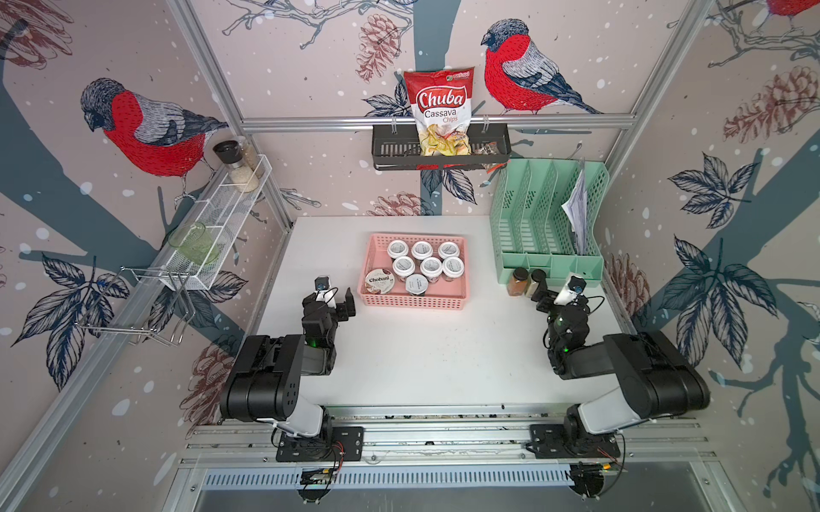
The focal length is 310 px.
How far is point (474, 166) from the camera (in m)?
0.916
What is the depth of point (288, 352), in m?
0.495
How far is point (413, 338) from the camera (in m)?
0.923
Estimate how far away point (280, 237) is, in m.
1.254
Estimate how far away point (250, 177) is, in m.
0.843
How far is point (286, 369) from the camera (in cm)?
47.4
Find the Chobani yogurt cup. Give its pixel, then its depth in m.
(379, 281), 0.994 m
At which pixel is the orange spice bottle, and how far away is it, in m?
(514, 288), 0.977 m
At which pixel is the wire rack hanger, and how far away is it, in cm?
(156, 304), 68.5 cm
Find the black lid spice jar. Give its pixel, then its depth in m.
(230, 152), 0.796 m
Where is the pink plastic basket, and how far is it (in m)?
(402, 270), 0.993 m
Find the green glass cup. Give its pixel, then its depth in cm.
(193, 239), 70.3 cm
